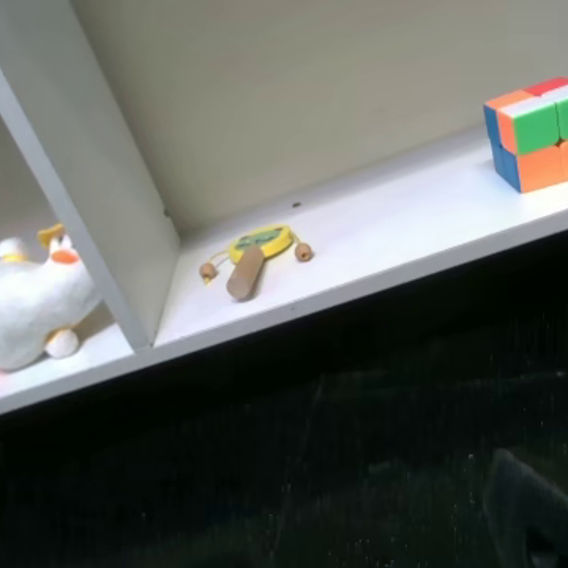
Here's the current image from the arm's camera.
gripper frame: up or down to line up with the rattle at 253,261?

down

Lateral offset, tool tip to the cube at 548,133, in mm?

right 170 mm

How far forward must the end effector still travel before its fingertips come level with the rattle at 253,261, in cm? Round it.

26 cm

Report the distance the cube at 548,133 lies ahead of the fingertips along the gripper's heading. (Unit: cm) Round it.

24 cm

